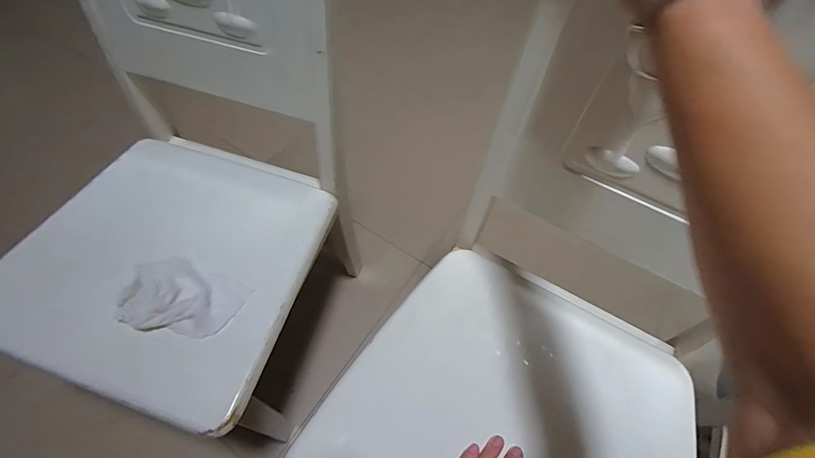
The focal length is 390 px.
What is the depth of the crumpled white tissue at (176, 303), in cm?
54.0
